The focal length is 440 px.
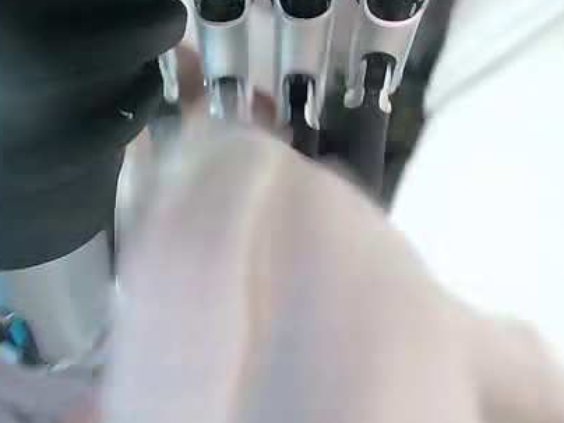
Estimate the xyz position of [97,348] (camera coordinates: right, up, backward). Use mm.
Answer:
(-65, -48, -154)

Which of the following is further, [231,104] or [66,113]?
[231,104]

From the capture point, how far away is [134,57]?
66mm

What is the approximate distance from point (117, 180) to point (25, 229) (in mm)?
23

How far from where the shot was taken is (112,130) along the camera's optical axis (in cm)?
7.5

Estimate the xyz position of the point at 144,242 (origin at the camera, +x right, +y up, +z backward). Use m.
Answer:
(-0.032, -0.007, -0.100)

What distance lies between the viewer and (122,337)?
9.9cm

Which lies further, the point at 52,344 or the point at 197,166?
the point at 52,344

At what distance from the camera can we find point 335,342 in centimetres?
10.0

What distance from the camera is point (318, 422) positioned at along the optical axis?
0.309 ft

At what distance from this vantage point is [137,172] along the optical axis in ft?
0.34

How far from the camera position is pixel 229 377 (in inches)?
3.74

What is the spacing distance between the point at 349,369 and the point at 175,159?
0.209 ft

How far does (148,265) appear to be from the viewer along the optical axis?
10.0 centimetres

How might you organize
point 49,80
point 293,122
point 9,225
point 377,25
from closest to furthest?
point 49,80, point 9,225, point 377,25, point 293,122

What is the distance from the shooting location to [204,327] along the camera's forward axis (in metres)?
0.10

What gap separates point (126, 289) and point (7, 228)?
0.093 feet

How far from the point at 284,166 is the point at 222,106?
0.200 ft

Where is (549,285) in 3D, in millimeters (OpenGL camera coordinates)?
(362, -99, -638)

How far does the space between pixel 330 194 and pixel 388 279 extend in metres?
0.03

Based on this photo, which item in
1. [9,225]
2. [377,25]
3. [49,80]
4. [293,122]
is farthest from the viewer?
[293,122]

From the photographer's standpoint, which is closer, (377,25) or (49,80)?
(49,80)
